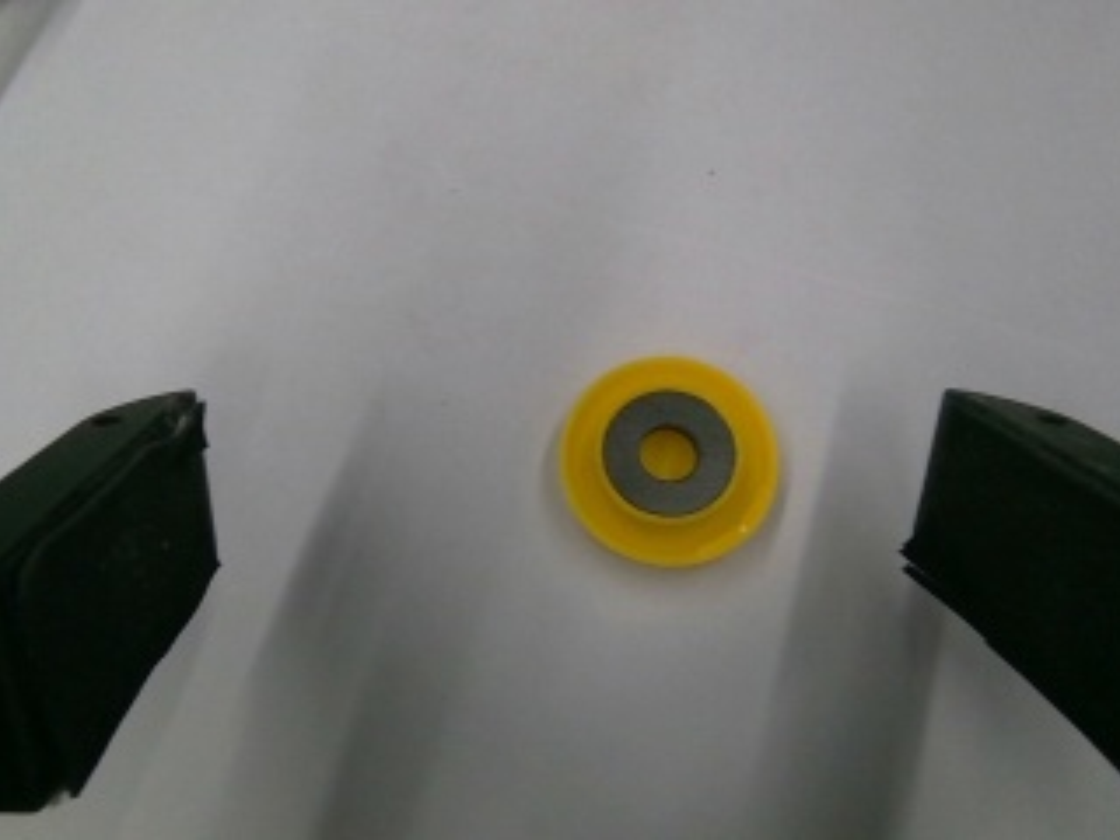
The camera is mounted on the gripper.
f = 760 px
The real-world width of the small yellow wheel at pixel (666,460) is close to 3.0 cm.
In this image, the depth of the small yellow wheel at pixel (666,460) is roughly 10.8 cm.
